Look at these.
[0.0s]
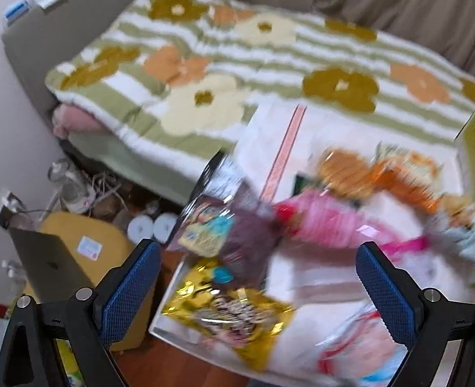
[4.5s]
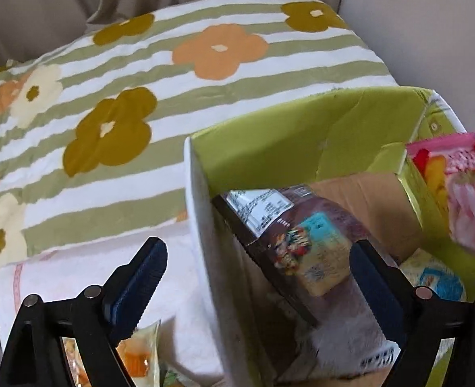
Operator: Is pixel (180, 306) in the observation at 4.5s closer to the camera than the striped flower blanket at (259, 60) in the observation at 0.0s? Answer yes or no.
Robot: Yes.
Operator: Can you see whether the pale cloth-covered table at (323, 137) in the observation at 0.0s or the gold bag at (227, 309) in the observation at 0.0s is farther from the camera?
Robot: pale cloth-covered table
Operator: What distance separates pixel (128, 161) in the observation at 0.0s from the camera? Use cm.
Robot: 77.8
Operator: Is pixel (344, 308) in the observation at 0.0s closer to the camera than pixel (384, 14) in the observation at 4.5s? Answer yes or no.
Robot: Yes.
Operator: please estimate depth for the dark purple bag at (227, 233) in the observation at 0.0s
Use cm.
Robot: 23.8
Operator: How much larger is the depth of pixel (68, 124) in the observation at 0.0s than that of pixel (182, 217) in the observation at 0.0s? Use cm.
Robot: 44.3
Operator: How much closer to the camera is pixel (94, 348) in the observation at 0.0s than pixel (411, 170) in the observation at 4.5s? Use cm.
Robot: 19.8
